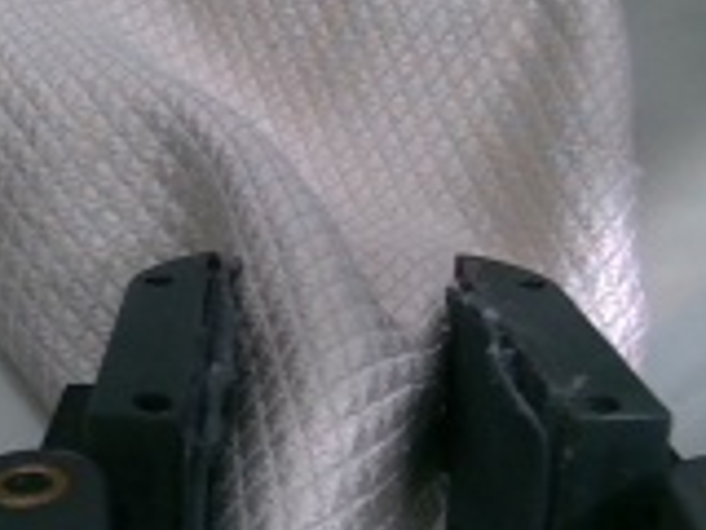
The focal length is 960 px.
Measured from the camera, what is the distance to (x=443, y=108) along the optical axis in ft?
0.48

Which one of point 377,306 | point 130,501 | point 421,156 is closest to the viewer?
point 130,501

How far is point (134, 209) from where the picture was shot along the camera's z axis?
4.70 inches

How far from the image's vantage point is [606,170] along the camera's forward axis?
0.13 metres

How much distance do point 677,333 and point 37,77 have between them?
95 mm

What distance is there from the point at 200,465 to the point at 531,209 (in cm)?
6.6

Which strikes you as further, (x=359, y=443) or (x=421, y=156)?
(x=421, y=156)

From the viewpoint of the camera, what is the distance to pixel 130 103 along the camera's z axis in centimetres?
13.2

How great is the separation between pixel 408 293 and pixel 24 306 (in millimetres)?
46

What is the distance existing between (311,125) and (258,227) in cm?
4.1

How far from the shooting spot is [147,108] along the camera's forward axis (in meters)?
0.13

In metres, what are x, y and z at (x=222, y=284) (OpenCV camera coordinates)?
(-0.014, 0.002, 0.098)

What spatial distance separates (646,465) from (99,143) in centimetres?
8.2

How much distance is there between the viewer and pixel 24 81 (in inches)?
5.26

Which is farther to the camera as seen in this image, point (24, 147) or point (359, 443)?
point (24, 147)

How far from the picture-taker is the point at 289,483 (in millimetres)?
86

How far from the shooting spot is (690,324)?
5.19 inches

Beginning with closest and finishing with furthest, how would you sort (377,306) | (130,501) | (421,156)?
1. (130,501)
2. (377,306)
3. (421,156)

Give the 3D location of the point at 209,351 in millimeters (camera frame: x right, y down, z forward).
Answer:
(-14, 8, 88)

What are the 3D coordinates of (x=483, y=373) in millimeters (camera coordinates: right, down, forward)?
(12, 10, 90)

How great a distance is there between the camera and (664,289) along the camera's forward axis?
0.426 ft
